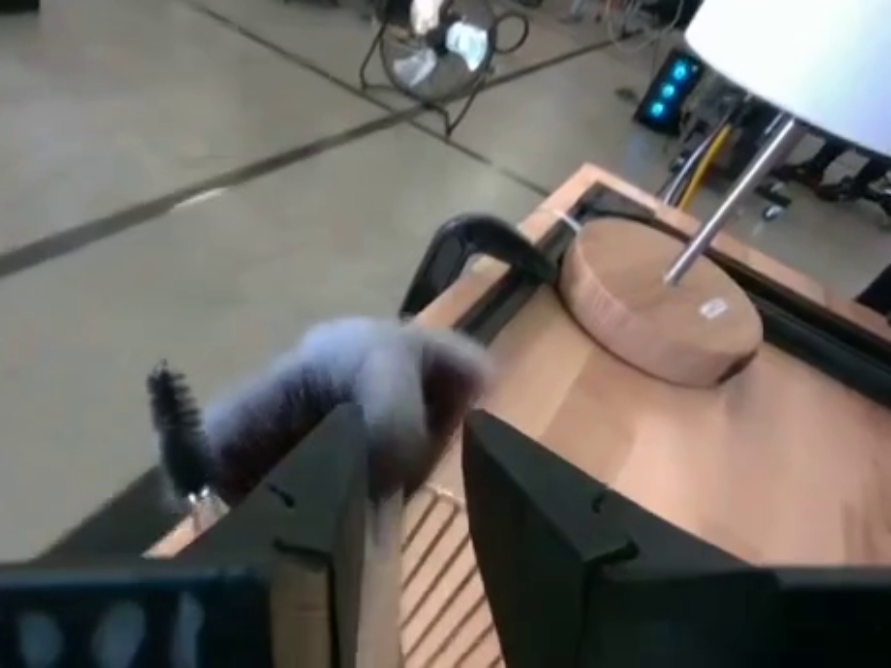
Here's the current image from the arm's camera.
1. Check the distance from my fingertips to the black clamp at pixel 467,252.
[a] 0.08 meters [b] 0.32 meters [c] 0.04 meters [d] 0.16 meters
b
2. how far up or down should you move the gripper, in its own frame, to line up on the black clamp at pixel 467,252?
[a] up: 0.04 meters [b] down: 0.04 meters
b
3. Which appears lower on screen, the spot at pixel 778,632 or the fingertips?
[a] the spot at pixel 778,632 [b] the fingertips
a
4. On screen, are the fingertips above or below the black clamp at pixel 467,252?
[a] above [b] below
b
